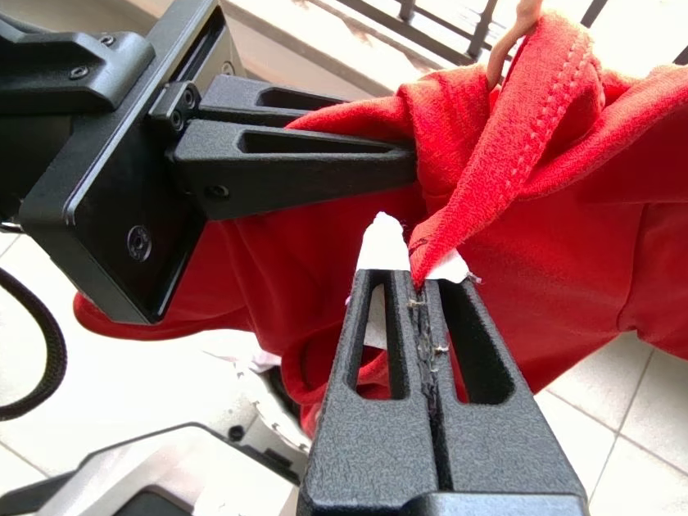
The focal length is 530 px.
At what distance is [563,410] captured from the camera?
1.004 meters

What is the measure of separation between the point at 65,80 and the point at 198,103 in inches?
1.47

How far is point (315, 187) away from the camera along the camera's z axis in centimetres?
16.0

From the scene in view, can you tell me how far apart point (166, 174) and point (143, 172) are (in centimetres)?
1.0

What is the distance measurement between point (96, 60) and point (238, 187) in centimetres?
5.3

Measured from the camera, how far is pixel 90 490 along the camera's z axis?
751mm

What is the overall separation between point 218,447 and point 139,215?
0.675 meters

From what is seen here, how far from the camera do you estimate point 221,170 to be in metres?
0.155

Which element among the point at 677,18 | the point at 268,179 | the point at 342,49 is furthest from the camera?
the point at 342,49

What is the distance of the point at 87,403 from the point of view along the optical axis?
1033 mm

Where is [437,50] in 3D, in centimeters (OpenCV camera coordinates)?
(16.4, -36.1, 91.1)

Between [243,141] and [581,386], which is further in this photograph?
[581,386]

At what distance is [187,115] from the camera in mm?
164

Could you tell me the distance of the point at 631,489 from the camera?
3.143ft

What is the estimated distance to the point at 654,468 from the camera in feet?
3.173

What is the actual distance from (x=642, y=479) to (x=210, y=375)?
2.770ft

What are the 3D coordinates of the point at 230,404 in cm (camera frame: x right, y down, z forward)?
(-21.7, 28.0, 102.4)

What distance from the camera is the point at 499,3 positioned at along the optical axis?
0.861 m

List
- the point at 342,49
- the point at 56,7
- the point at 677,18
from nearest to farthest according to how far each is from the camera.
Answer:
the point at 677,18 < the point at 342,49 < the point at 56,7

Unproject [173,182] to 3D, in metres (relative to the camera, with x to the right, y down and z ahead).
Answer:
(-0.052, -0.023, 0.165)

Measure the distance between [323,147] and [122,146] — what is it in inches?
2.19

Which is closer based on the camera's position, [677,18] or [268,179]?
[268,179]

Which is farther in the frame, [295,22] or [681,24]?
[295,22]
